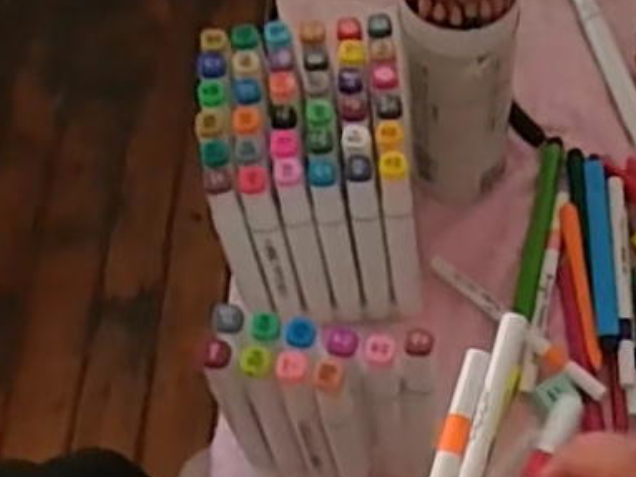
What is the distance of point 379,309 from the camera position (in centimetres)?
66.6

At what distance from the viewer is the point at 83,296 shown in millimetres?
1329

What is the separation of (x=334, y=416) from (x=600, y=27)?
0.392 m

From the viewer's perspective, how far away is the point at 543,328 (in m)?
0.657

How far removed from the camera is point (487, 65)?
1.959 ft

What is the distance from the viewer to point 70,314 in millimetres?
1322

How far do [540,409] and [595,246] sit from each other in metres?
0.111

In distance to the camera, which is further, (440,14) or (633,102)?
(633,102)

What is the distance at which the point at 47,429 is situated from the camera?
4.144 feet

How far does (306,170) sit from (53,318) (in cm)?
83.8

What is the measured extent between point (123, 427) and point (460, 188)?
67.9cm

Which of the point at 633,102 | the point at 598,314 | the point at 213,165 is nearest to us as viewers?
the point at 213,165

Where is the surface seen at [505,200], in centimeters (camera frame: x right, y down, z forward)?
(12.2, -2.5, 70.5)

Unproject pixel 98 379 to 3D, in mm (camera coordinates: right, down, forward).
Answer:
(-245, 161, 1281)

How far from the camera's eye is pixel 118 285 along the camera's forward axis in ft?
4.360

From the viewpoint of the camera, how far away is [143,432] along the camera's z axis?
124.5 centimetres

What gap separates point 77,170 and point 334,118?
37.52 inches

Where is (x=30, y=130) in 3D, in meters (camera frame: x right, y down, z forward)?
(-0.369, -0.138, 1.510)

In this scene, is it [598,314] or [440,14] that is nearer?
[440,14]

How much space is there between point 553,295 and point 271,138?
0.215m

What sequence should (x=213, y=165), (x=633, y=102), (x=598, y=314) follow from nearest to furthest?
(x=213, y=165), (x=598, y=314), (x=633, y=102)

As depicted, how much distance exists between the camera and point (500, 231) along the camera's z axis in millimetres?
691
